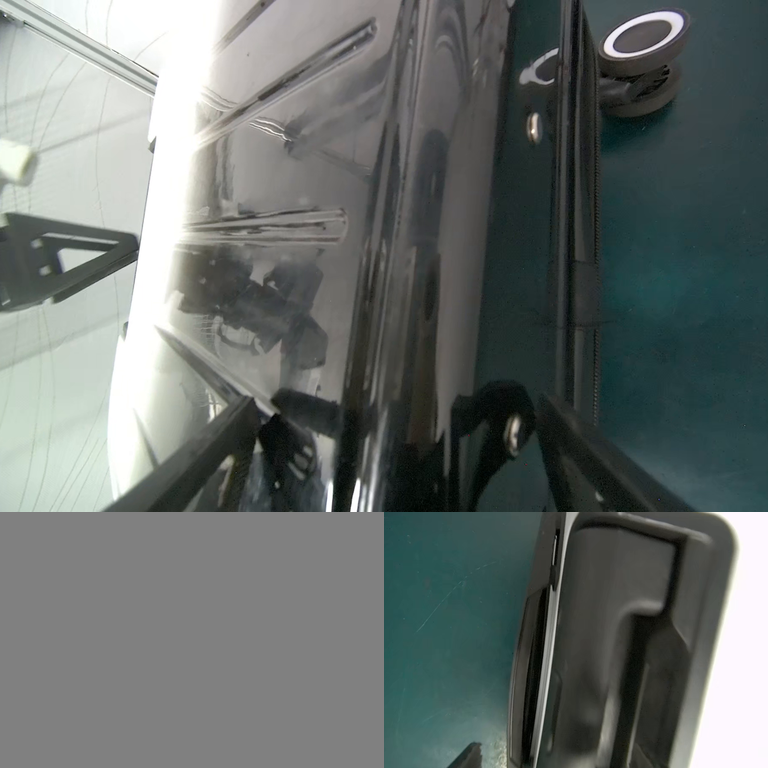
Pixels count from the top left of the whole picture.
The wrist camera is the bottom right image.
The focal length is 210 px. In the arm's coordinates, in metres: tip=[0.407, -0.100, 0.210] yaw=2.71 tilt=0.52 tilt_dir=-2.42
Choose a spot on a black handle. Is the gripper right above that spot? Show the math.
Black handle: pixel (634, 589)
Where the gripper would land: (526, 682)
Error right in the picture ≈ 0.027 m
Error up in the picture ≈ 0.071 m
Picture right, in the arm's axes = (cos(yaw), sin(yaw)) = (cos(2.71), sin(2.71)) = (-0.908, 0.418)
Picture up, in the arm's axes = (-sin(yaw), cos(yaw)) = (-0.418, -0.908)
Move = error right · picture right + error up · picture up = 0.027 · (-0.908, 0.418) + 0.071 · (-0.418, -0.908) = (-0.054, -0.053) m
New position = tip + move = (0.407, -0.100) + (-0.054, -0.053) = (0.353, -0.153) m
Length of the move = √((-0.054)² + (-0.053)²) = 0.076 m
Lined up (within 0.02 m)? 0.076 ≥ 0.02, so no
